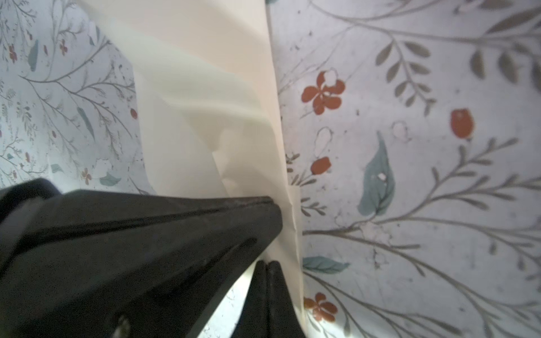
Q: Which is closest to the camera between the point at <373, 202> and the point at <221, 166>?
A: The closer one is the point at <373, 202>.
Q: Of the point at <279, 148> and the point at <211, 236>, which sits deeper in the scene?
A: I'd go with the point at <279, 148>.
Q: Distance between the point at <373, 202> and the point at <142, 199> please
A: It's about 90mm.
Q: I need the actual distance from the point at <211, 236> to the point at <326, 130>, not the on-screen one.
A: Close to 61mm.
